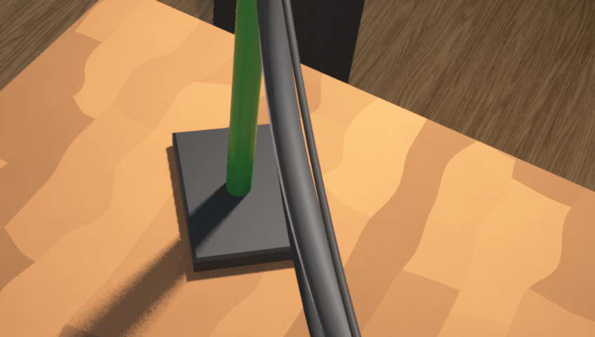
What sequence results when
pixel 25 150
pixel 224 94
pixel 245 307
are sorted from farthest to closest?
pixel 224 94
pixel 25 150
pixel 245 307

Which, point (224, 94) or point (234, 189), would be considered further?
point (224, 94)

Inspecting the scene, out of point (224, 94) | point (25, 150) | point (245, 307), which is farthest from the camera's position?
point (224, 94)

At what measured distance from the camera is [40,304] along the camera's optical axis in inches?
20.57

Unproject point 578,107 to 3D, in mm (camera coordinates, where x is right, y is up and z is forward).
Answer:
(639, 138, 1990)

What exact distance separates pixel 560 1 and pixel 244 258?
188.4 centimetres

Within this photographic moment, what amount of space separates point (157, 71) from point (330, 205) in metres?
0.171

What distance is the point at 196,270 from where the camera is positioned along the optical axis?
54.4 centimetres

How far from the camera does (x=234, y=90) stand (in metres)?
0.497

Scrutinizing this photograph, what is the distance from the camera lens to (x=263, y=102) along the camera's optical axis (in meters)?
0.644

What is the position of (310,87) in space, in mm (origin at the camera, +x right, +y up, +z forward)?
(10, 61, 659)

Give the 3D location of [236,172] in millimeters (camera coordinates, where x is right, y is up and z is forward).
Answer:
(-38, -2, 550)

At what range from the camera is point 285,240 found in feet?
1.808

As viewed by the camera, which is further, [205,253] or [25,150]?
[25,150]

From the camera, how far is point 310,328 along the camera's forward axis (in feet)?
1.251

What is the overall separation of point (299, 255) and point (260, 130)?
23.9 centimetres

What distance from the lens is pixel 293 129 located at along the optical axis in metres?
0.395

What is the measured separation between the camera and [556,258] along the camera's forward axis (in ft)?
1.909

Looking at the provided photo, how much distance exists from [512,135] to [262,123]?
1.376 m

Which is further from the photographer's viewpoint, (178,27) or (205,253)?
(178,27)

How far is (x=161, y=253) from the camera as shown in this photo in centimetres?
55.3

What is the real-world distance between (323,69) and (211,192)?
3.818ft

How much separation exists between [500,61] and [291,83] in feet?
5.708
